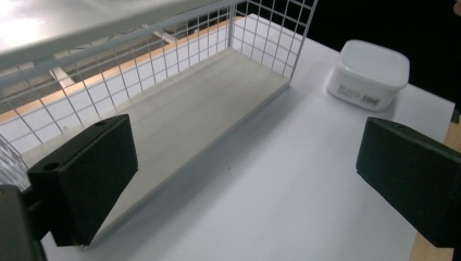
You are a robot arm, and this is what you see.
the small white lidded tub located at (369, 74) est. width: 10.8 centimetres
the small white lidded tub located at (369, 74) distance to camera: 38.2 centimetres
